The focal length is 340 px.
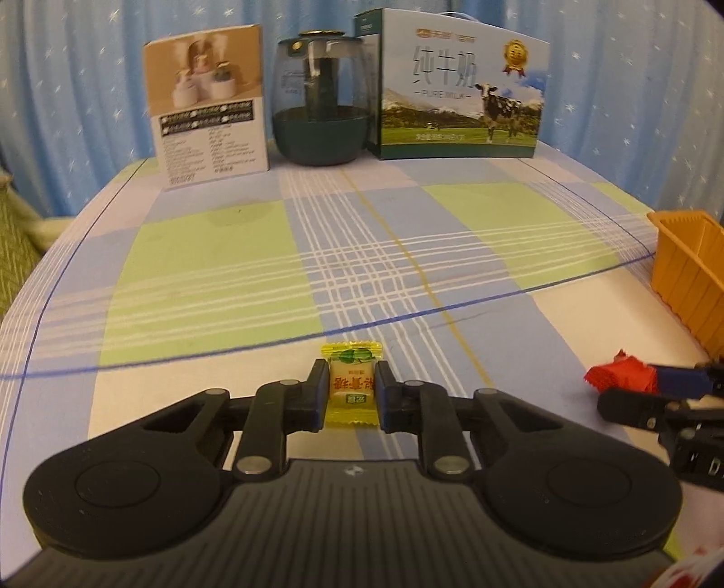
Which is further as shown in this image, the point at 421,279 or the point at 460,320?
the point at 421,279

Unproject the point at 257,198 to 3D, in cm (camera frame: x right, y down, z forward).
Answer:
(-9.7, -8.9, 32.4)

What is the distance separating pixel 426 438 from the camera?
0.07 metres

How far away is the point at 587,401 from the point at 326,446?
149mm

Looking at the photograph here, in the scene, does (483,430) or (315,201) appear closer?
(483,430)

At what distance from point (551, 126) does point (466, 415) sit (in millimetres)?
771

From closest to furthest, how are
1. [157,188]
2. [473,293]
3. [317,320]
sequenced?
[317,320]
[473,293]
[157,188]

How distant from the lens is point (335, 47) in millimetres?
309

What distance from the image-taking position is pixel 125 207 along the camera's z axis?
0.32 m

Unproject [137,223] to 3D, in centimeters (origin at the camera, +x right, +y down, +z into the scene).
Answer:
(-22.1, -6.4, 29.1)

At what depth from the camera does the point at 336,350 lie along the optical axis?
16.1 cm

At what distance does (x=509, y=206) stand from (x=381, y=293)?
20.1 centimetres

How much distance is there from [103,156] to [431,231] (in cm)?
93.1

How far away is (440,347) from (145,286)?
0.692ft

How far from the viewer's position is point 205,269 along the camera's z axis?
0.775 feet

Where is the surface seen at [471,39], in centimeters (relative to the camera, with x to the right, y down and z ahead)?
(15.3, -32.0, 33.2)

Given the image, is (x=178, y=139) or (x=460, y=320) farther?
(x=178, y=139)

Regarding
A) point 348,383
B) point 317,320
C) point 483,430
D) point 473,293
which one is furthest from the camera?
point 473,293

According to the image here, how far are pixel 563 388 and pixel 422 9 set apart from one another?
0.59 m

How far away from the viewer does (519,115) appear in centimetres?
41.5

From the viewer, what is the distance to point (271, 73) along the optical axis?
0.33 metres

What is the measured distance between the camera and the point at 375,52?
13.35 inches

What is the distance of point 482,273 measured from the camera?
0.24m
